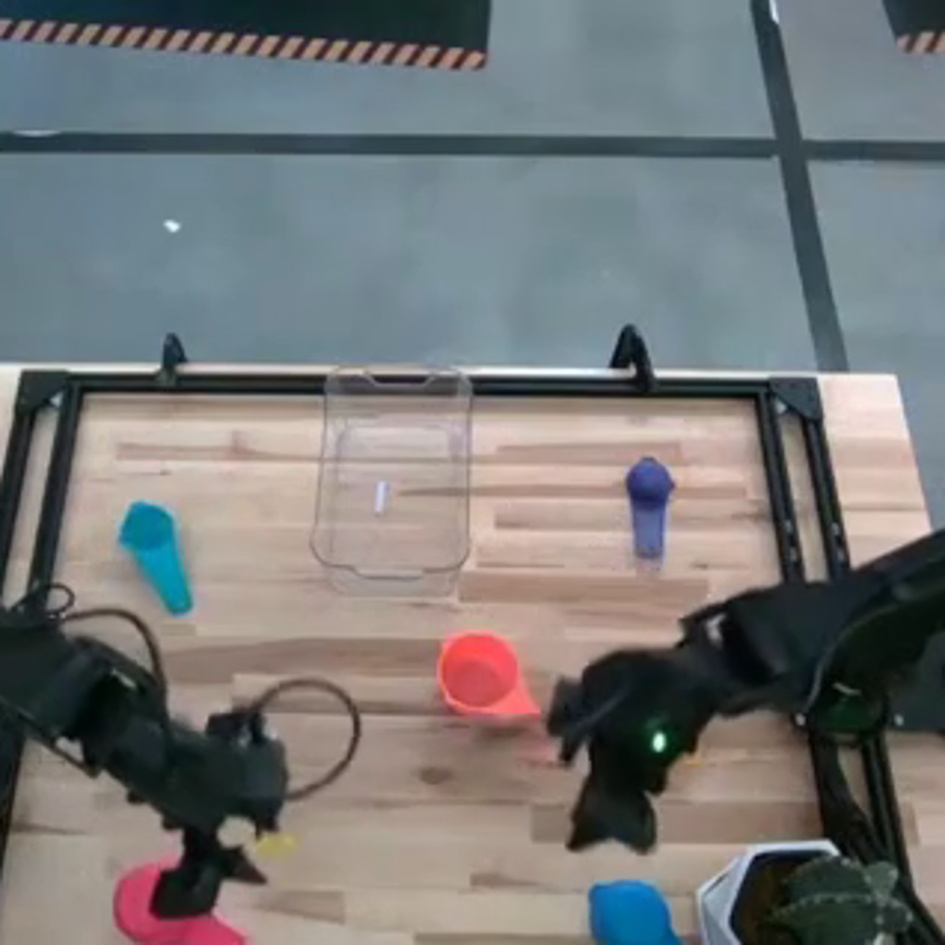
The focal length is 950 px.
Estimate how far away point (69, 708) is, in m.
0.65
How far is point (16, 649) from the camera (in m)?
0.65
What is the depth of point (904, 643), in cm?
86.4
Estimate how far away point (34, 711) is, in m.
0.64
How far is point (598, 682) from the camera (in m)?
0.69
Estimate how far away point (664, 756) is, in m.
0.75
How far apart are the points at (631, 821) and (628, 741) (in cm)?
7.3
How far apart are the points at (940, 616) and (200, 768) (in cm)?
63.8
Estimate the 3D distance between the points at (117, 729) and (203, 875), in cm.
13.6
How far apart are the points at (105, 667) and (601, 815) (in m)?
0.38
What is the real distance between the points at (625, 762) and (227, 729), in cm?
32.9
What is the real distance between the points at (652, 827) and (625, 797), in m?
0.03
